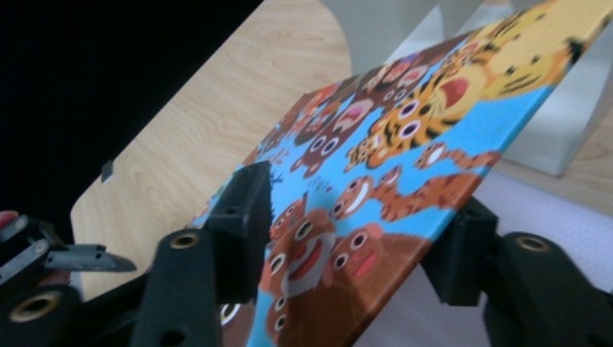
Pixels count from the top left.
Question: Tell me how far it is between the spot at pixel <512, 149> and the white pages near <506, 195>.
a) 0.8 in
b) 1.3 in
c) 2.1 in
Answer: b

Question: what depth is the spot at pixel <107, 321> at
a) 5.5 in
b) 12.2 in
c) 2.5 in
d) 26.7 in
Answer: c

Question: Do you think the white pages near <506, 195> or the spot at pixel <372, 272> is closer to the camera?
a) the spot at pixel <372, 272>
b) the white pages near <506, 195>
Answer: a

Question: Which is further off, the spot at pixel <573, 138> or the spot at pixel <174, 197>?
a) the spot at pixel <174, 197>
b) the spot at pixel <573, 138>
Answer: a

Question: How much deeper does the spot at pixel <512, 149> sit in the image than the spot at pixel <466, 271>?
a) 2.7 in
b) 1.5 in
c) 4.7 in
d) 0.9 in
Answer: c

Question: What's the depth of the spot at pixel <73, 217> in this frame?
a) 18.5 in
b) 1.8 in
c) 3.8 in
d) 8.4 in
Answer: a

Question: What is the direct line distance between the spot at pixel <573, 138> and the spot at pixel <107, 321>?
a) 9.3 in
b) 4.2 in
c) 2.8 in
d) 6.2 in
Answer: a

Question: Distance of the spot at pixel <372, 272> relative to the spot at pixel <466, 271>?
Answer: 0.9 in.

